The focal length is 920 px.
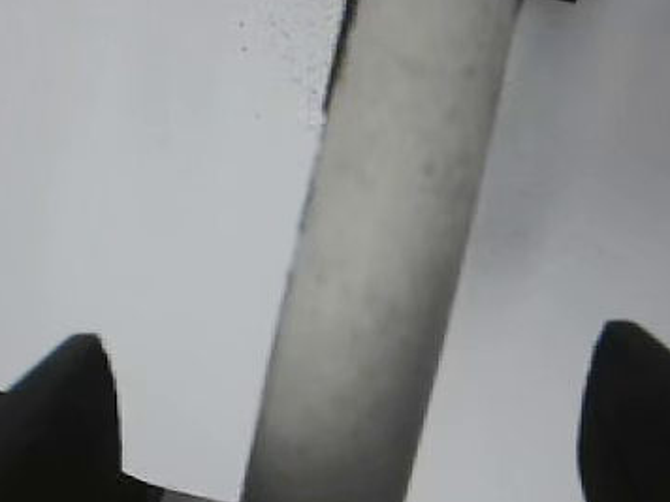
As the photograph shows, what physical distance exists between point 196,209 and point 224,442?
0.083m

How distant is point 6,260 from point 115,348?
41mm

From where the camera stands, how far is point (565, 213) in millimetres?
249

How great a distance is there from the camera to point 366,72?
0.295ft

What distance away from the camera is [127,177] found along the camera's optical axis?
25.7 centimetres

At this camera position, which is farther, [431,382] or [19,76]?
[19,76]

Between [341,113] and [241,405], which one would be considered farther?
[241,405]

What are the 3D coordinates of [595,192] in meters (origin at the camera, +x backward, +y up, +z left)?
(-0.246, 0.016, -0.070)

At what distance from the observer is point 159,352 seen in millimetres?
285

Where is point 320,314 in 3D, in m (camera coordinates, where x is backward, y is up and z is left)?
(-0.097, -0.007, 0.001)

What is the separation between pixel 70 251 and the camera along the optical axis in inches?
10.67

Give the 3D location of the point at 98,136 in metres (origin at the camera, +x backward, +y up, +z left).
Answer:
(-0.252, 0.031, 0.064)

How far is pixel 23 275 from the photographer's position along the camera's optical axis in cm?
27.6

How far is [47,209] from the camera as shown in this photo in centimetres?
26.5

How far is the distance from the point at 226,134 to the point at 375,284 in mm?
161

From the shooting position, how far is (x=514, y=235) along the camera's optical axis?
25.4cm

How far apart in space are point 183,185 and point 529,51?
100 millimetres

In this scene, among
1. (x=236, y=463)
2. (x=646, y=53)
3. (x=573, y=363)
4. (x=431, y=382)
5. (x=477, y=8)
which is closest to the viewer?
(x=477, y=8)

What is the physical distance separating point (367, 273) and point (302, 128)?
15.6cm

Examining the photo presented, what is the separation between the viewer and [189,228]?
263mm

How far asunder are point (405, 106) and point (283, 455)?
42 millimetres

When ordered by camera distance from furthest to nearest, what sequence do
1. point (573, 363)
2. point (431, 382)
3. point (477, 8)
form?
1. point (573, 363)
2. point (431, 382)
3. point (477, 8)

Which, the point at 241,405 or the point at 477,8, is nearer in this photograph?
the point at 477,8
